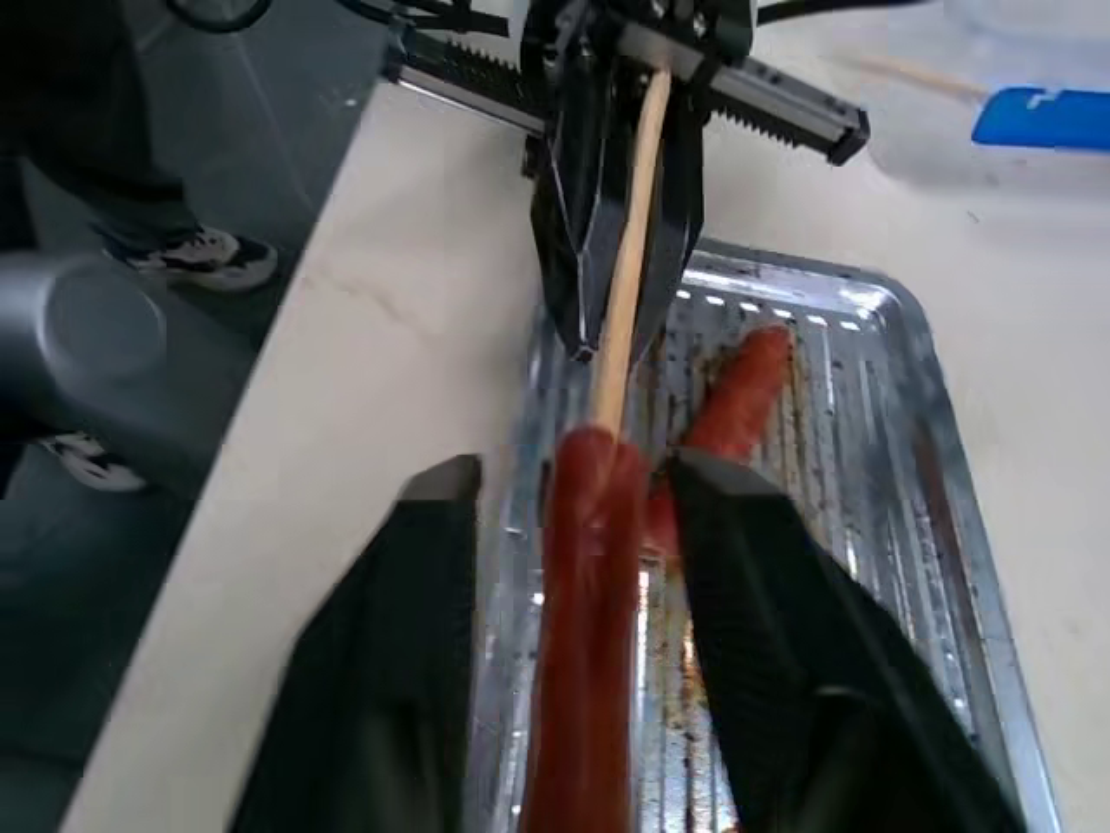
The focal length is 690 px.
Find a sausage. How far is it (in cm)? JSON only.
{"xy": [580, 771], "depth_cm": 8.0}
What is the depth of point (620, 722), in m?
0.09
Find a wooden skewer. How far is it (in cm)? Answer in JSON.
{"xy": [611, 377], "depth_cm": 11.6}
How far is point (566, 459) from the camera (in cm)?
10.3
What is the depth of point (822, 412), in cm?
21.6
